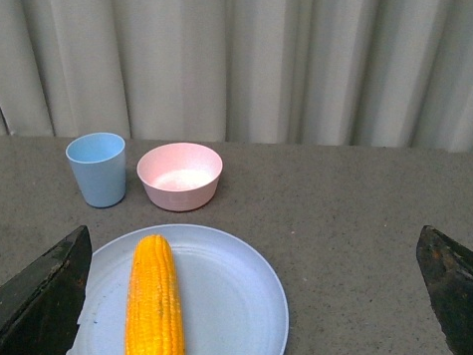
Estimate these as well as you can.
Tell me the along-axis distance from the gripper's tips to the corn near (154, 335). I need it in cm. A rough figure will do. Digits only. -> 13
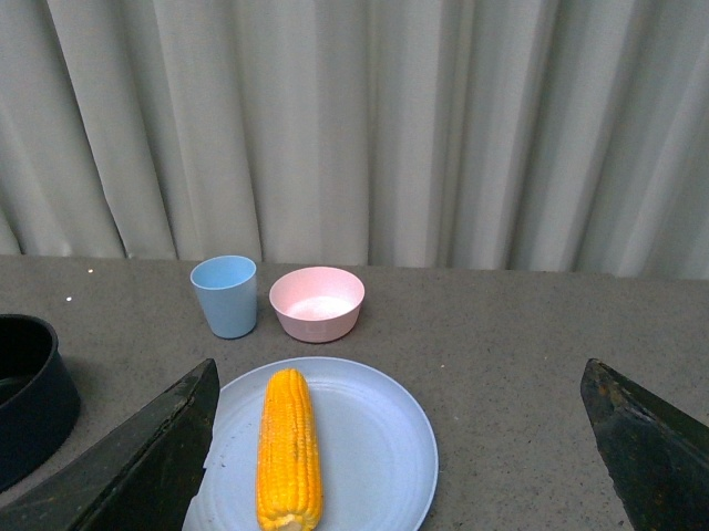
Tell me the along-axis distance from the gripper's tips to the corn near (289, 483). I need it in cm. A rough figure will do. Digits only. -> 13
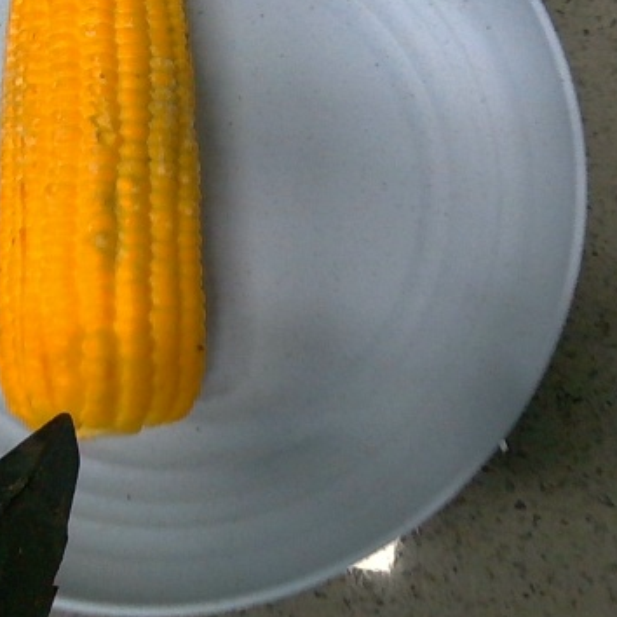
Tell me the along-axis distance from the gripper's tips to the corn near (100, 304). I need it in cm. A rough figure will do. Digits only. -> 5
